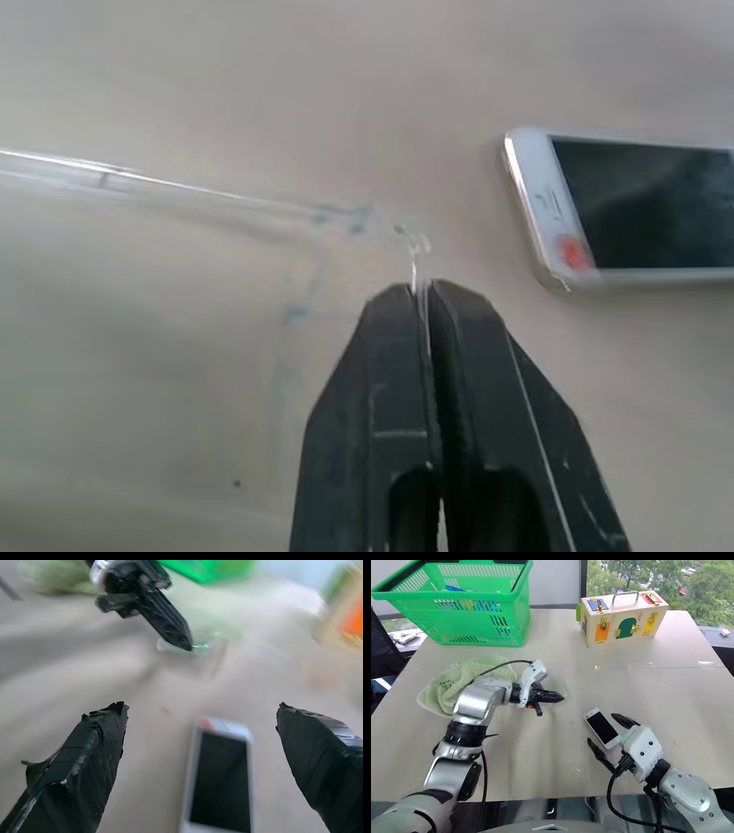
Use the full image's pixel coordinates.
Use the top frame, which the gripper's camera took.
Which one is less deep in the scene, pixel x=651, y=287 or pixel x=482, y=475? pixel x=482, y=475
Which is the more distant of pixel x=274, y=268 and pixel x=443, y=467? pixel x=274, y=268
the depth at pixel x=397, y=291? 87 millimetres
